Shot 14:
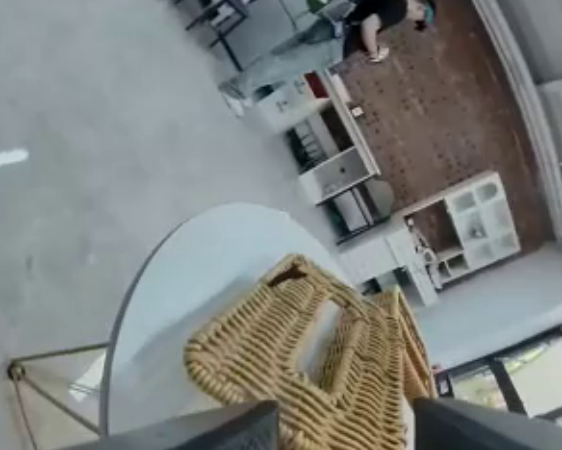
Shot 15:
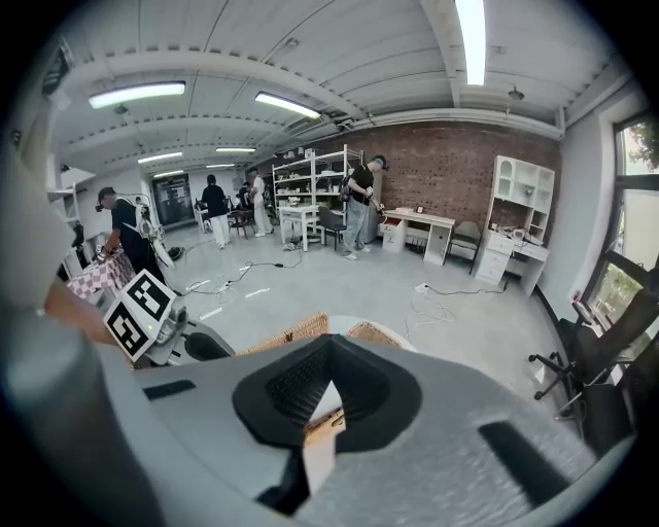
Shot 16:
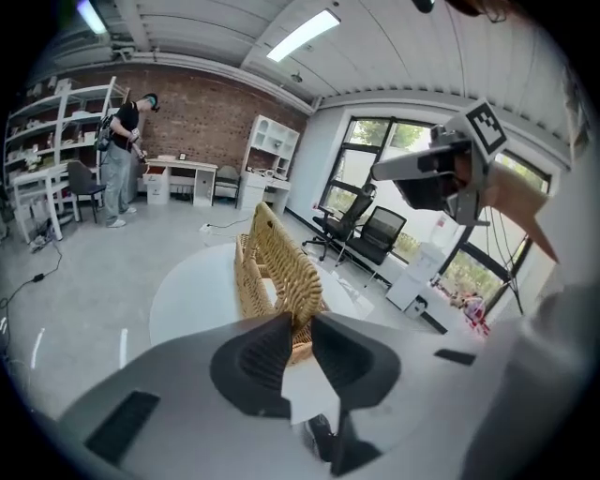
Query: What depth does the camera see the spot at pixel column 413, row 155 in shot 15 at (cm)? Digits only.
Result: 243
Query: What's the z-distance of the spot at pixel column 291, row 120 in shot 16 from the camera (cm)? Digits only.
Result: 267
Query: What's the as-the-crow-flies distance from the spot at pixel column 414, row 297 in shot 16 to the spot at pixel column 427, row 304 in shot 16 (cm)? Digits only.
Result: 29
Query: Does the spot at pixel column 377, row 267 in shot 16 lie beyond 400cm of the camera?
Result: No.
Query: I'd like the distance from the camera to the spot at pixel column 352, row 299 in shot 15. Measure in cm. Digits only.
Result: 162
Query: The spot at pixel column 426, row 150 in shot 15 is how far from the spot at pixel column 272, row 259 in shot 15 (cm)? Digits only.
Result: 339
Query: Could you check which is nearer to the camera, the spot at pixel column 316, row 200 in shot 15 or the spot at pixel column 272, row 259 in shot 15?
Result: spot at pixel column 272, row 259 in shot 15
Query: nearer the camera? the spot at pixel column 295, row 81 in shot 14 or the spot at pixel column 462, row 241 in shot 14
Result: spot at pixel column 295, row 81 in shot 14
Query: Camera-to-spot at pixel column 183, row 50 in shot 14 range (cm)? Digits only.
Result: 189
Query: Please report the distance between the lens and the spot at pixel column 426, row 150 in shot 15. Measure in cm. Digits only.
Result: 224
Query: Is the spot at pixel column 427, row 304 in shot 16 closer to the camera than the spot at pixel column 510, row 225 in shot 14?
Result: Yes.
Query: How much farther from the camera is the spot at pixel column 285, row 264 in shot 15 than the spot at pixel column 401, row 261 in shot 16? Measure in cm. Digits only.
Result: 52
